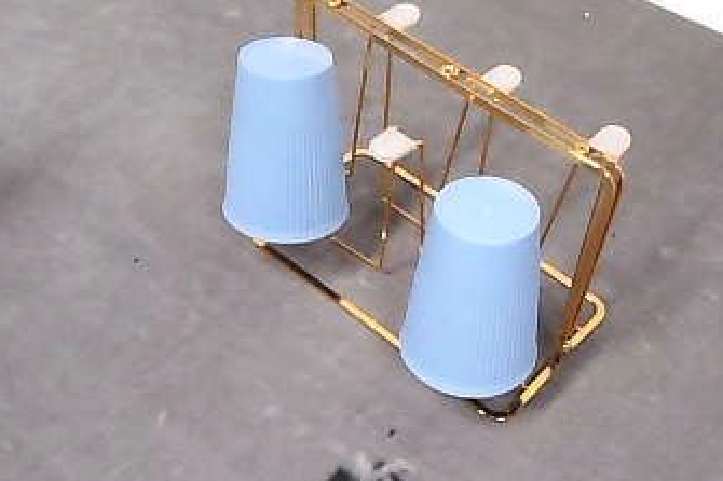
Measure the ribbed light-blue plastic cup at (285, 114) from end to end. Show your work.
Physical span ≈ 11.9 cm
Endpoints: (285, 37), (285, 242)
Span in pixels = 242 - 37 = 205 px
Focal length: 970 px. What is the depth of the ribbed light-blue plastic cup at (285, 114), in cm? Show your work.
Depth = focal length · physical span / span in pixels = 970 · 11.9 / 205 = 56.3 cm
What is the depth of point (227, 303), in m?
0.64
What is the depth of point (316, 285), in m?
0.65
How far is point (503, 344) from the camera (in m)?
0.53
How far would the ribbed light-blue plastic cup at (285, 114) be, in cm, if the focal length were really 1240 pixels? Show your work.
Depth = focal length · physical span / span in pixels = 1240 · 11.9 / 205 = 72.0 cm
